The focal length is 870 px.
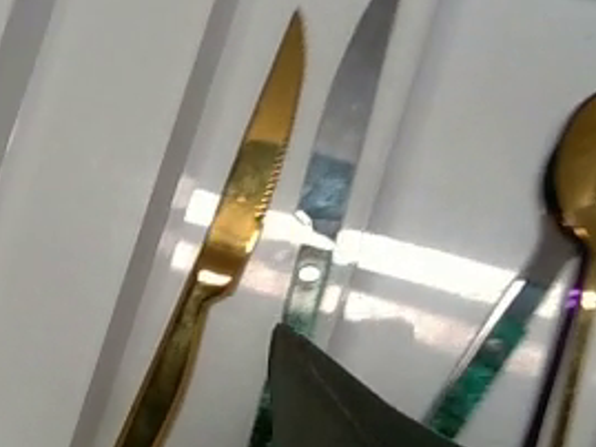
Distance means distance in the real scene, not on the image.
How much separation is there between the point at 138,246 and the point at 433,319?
0.391 ft

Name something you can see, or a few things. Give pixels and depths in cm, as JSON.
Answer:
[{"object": "gold knife", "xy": [216, 266], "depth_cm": 35.0}, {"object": "teal-handled knife", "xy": [322, 231], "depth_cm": 35.0}]

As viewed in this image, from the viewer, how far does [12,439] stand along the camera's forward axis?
352 mm

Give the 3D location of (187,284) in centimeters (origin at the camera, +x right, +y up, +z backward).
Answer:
(-4.5, -2.5, -35.0)

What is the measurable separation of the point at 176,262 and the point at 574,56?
173 mm

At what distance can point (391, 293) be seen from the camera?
0.347m

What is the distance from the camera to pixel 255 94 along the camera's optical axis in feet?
1.189

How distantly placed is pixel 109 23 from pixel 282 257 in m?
0.128

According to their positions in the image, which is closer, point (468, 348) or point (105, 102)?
point (468, 348)

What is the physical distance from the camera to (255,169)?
0.355 meters

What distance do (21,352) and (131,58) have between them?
135 millimetres

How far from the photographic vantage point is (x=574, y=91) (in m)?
0.352

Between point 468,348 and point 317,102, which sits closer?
point 468,348

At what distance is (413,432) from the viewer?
10.3cm

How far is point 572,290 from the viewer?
1.102 feet

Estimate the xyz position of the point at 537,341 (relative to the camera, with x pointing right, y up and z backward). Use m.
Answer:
(0.086, -0.044, -0.337)

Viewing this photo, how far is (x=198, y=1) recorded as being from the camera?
371mm
